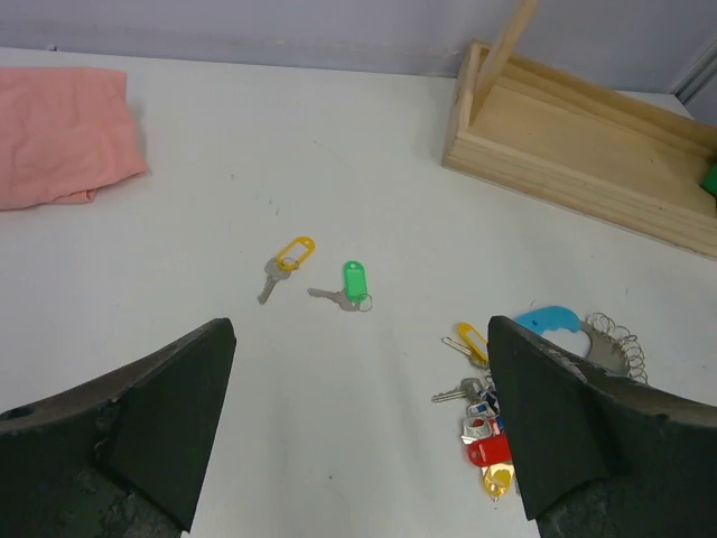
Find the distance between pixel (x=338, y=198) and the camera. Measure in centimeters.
49.5 cm
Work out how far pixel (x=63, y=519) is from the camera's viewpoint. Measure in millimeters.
67 mm
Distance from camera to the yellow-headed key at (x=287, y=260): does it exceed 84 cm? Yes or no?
no
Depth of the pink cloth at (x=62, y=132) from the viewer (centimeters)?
40.9 cm
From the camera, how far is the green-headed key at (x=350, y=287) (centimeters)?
43.3 cm
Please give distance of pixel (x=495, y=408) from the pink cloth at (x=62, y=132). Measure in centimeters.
48.1 cm
